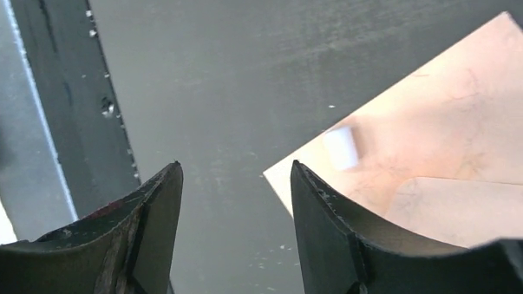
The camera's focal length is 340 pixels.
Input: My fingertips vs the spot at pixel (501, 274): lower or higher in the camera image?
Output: higher
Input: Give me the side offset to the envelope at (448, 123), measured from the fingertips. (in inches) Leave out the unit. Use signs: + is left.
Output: -4.2
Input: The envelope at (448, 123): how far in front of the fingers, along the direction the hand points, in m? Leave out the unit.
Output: 0.029
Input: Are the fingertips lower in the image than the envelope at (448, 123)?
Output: yes
